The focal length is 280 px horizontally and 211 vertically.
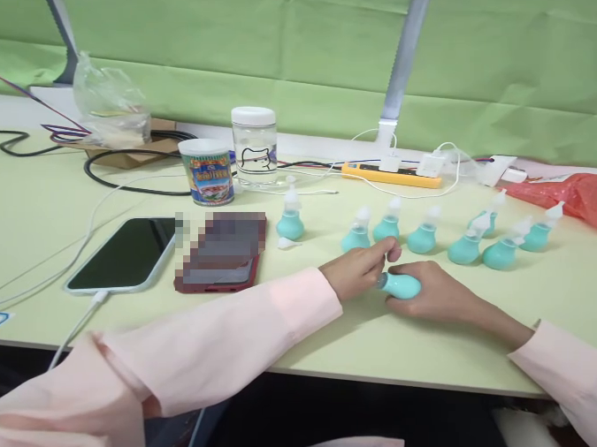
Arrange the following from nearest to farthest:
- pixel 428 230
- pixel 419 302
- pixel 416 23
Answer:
pixel 419 302 < pixel 428 230 < pixel 416 23

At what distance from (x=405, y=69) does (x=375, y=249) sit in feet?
1.961

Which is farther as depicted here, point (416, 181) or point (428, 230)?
point (416, 181)

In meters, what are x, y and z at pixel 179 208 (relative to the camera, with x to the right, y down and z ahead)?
(-0.184, -0.033, 0.478)

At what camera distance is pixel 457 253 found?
352 mm

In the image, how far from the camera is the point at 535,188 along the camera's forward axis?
20.52 inches

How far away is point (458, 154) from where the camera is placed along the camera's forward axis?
551mm

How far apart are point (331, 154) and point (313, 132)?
7.9cm

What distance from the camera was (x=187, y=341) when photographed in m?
0.236

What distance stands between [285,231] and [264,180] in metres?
0.192

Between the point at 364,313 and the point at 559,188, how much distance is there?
52.8 cm

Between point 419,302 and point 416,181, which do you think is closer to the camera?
point 419,302

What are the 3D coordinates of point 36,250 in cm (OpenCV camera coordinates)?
(-38.1, 4.9, 48.9)

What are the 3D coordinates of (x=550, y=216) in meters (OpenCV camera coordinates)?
(0.355, -0.012, 0.349)

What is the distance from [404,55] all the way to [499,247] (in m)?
0.566

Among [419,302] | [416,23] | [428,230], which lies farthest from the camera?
[416,23]

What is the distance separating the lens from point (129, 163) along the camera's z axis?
60.4 centimetres

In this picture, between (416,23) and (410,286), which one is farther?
(416,23)

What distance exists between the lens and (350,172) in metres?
0.589

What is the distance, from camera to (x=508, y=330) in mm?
226

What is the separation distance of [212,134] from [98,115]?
0.206 m

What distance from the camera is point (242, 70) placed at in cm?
59.1

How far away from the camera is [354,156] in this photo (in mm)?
650
